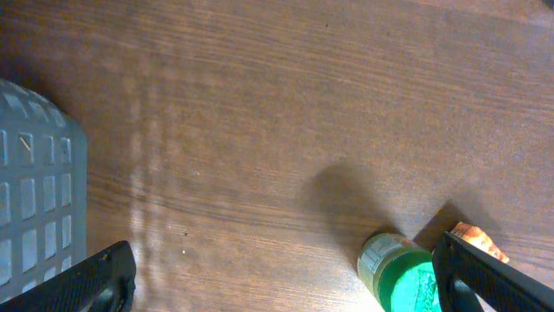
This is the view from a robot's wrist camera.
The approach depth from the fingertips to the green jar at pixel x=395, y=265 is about 10.1 cm.
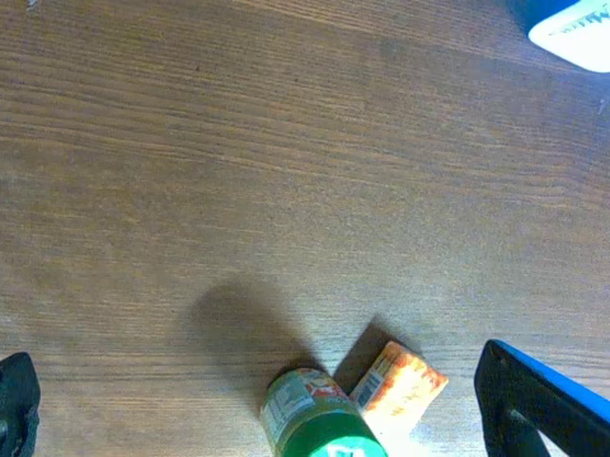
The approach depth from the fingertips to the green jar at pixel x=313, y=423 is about 10.9 cm.
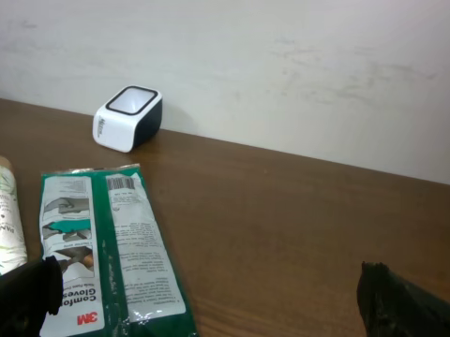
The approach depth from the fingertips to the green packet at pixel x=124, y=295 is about 12.6 cm.
